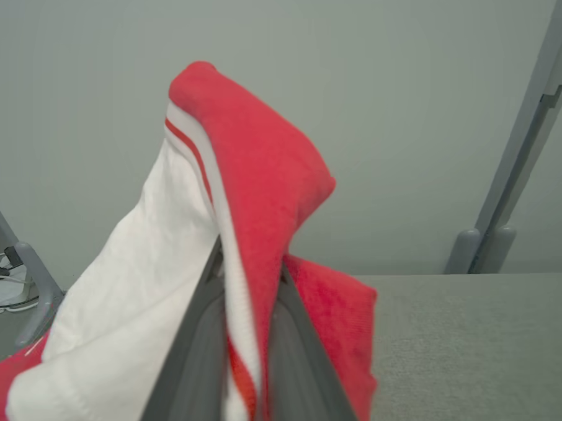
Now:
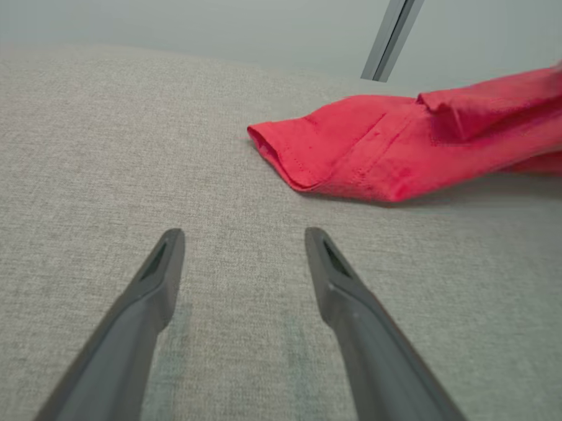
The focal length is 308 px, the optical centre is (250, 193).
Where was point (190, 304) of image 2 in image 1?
out of view
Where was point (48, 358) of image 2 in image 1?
out of view
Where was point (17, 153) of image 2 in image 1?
out of view
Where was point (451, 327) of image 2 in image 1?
out of view
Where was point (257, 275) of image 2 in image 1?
out of view
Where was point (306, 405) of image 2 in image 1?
out of view
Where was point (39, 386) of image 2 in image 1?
out of view
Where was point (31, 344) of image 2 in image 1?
out of view
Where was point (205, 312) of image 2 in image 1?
out of view
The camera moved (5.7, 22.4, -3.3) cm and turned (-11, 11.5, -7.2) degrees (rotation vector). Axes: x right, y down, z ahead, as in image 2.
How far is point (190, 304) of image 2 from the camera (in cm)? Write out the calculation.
In image 1: out of view, so can't triangulate
Estimated depth ≈ 13.3 cm
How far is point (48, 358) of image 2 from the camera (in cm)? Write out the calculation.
In image 1: out of view, so can't triangulate
Estimated depth ≈ 11.3 cm
